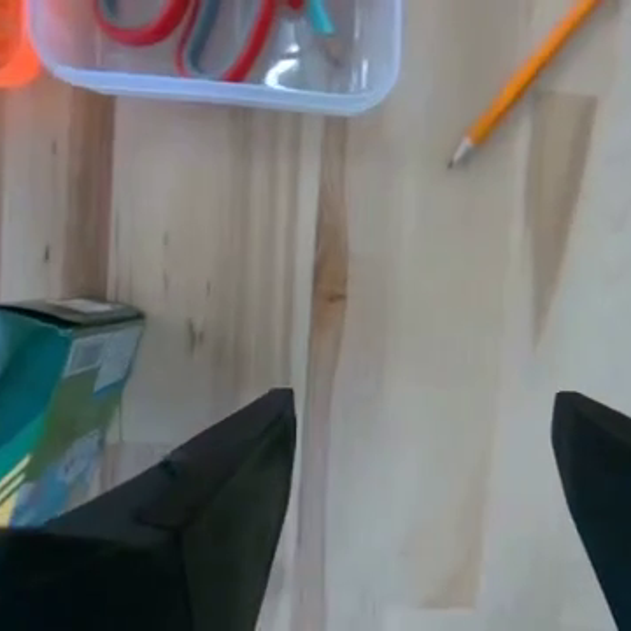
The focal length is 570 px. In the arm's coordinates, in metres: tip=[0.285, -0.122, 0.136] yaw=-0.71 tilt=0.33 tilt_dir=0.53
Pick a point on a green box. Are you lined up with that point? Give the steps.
Green box: pixel (37, 412)
Going straight down, the gripper lands at: (371, 348)
Error right in the image ~ -0.111 m
Error up in the image ~ -0.012 m
Image right, in the arm's axes = (cos(yaw), sin(yaw)) = (cos(-0.71), sin(-0.71)) = (0.758, -0.652)
Image up, in the arm's axes = (-sin(yaw), cos(yaw)) = (0.652, 0.758)
Move = error right * image right + error up * image up = -0.111 * (0.758, -0.652) + (-0.012) * (0.652, 0.758) = (-0.092, 0.063) m
New position = tip + move = (0.285, -0.122) + (-0.092, 0.063) = (0.193, -0.059) m
Distance to move = sqrt((-0.092)**2 + 0.063**2) = 0.112 m
Lined up (within 0.02 m)? 0.112 >= 0.02, so no
